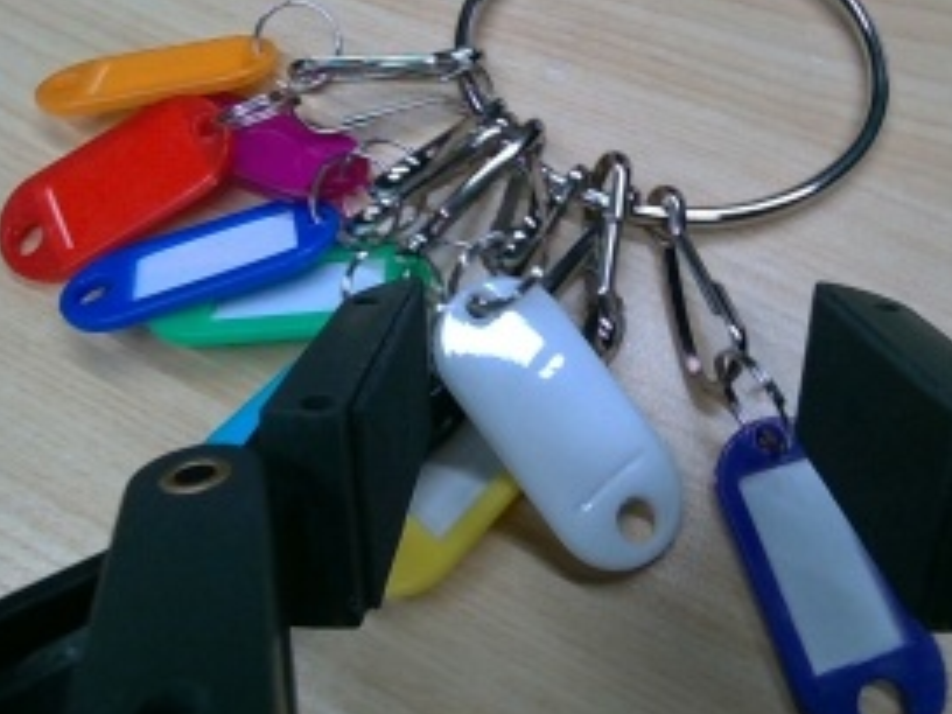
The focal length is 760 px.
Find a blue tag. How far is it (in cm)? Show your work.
Location: (194, 267)
Edge pixels: (60, 307), (338, 222)
Apparent size = sqrt((338 - 60)^2 + (307 - 222)^2) = 291 px
Actual size ≈ 4.7 cm
Depth = focal length * actual size / apparent size = 760 * 4.7 / 291 = 12.3 cm
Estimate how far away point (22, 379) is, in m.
0.13
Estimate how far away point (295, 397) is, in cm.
6.9
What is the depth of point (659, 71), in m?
0.16
